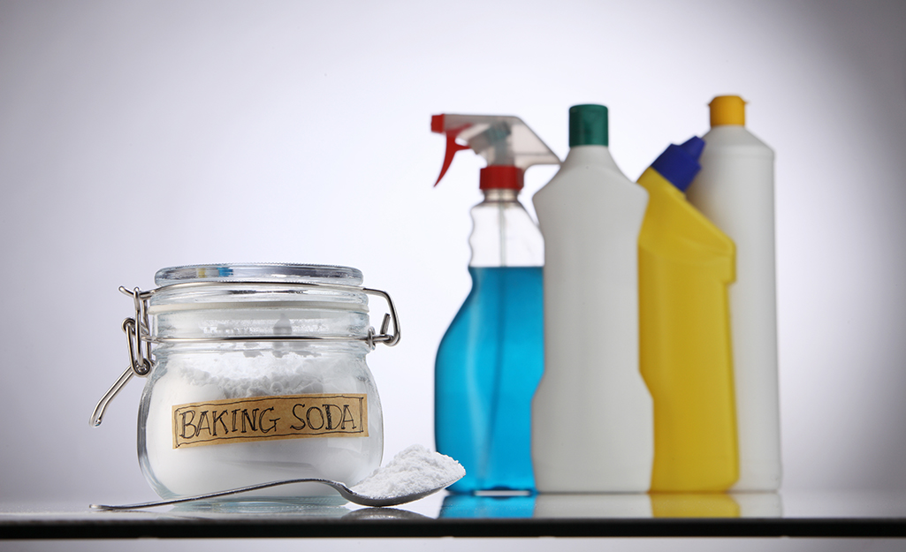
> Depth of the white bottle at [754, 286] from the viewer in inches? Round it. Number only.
33
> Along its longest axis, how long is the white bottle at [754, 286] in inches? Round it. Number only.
10
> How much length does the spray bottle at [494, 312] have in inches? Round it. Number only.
10
